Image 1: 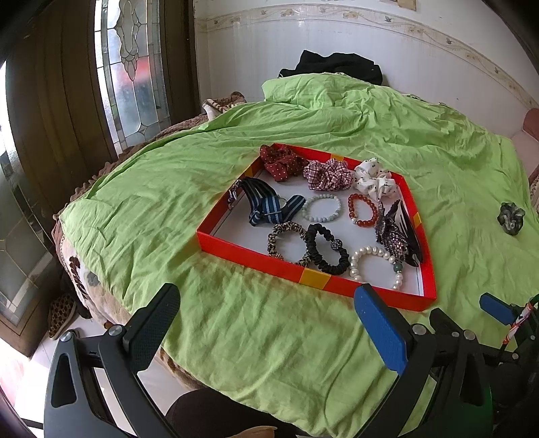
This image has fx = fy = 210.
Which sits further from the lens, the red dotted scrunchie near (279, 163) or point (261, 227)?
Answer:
The red dotted scrunchie near (279, 163)
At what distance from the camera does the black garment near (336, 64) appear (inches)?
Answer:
23.0 in
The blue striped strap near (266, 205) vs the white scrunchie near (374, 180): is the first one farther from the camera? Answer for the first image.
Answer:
No
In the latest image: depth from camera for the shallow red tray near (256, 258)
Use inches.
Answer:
7.6 in
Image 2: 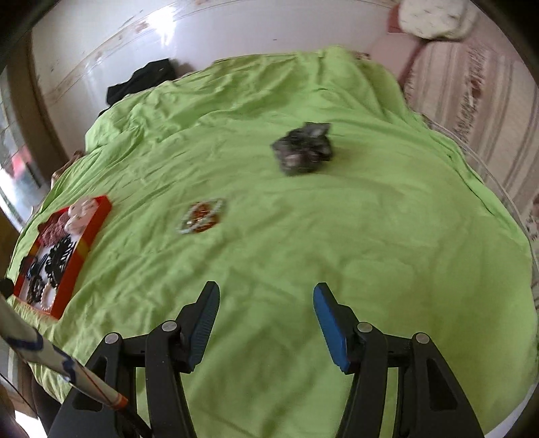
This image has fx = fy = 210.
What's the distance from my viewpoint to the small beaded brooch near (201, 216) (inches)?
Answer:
11.0 in
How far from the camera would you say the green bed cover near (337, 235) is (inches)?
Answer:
8.7 in
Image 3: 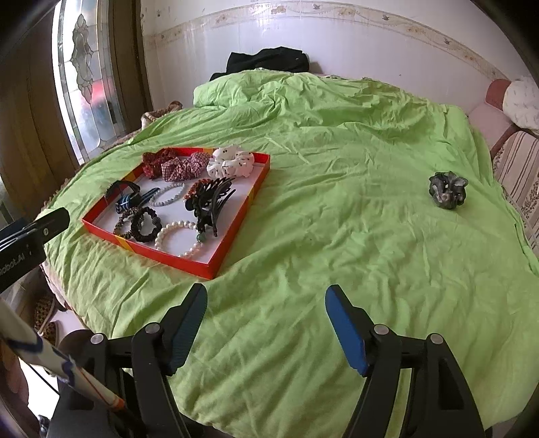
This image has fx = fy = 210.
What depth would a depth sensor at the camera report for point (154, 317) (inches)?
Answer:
7.1 in
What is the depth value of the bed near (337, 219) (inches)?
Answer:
11.4 in
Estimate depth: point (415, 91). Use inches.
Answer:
22.0 in
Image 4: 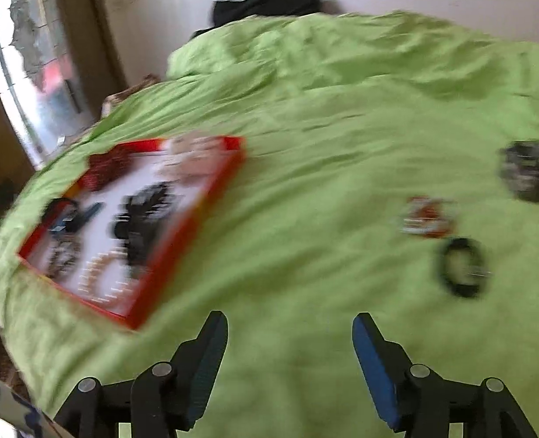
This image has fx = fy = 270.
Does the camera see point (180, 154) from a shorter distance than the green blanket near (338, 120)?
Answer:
Yes
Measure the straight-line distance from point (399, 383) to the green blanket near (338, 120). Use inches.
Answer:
16.0 in
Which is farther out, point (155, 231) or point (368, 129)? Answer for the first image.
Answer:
Point (368, 129)
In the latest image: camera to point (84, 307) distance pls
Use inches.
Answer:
8.3 in
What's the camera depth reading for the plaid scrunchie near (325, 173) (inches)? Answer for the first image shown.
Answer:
11.5 in
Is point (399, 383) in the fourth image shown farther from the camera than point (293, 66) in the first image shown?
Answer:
No
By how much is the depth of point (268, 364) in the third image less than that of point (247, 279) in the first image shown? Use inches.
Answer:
1.6 in
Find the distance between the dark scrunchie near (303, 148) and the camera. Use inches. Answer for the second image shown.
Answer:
11.5 in
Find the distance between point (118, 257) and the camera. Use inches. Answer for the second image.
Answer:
9.7 in
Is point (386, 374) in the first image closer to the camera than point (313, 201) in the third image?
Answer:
Yes
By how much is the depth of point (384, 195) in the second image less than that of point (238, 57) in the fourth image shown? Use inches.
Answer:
14.0 in
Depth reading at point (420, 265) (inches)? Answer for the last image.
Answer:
7.7 in
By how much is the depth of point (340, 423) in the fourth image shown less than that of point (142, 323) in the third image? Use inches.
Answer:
2.2 in
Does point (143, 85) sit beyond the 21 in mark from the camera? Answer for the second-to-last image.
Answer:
Yes
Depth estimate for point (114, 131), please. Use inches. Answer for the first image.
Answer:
25.8 in
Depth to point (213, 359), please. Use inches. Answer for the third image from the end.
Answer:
5.8 in
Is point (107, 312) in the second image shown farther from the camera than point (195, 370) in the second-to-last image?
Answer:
Yes
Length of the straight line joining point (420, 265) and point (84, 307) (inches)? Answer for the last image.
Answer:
12.4 in
